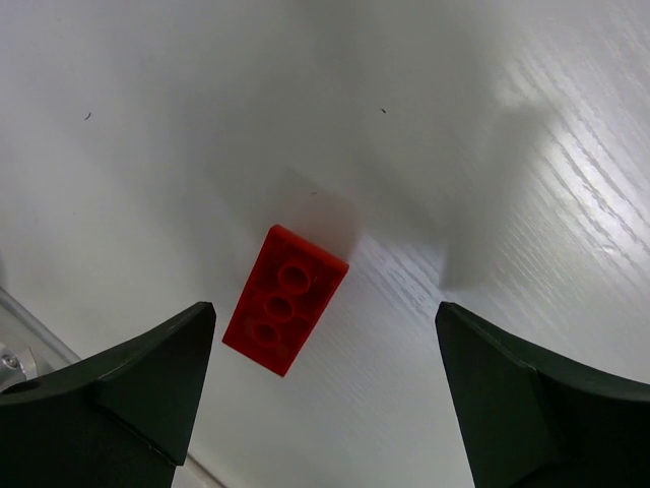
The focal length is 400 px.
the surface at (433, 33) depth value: 12 cm
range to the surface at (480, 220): 14 cm
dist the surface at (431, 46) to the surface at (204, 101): 8 cm
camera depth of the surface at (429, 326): 17 cm
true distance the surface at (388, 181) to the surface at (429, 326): 6 cm
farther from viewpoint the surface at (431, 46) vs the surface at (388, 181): the surface at (388, 181)
